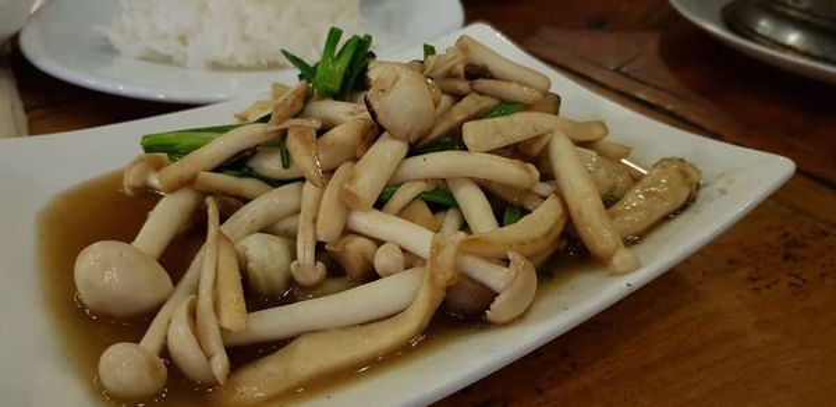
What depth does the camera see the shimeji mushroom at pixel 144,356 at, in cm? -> 26.9 cm
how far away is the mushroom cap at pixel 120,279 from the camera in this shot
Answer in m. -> 0.285 m
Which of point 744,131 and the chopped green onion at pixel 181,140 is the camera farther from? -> point 744,131
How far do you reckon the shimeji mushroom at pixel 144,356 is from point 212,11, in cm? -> 21.2 cm
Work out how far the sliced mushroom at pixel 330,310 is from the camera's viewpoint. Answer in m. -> 0.289 m
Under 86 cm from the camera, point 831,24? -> yes
